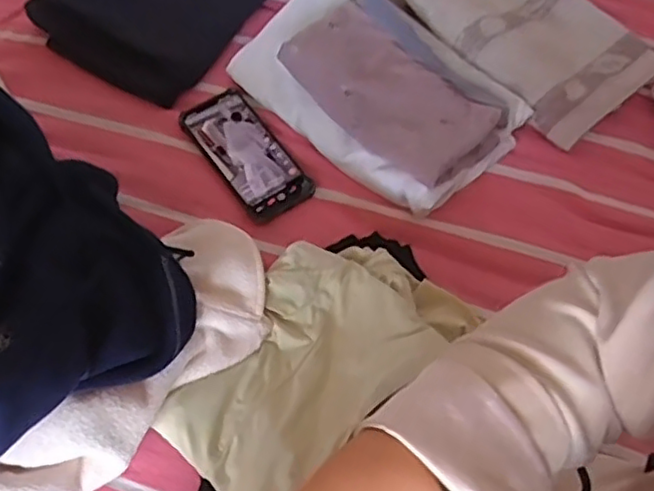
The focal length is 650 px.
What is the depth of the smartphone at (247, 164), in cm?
69.7
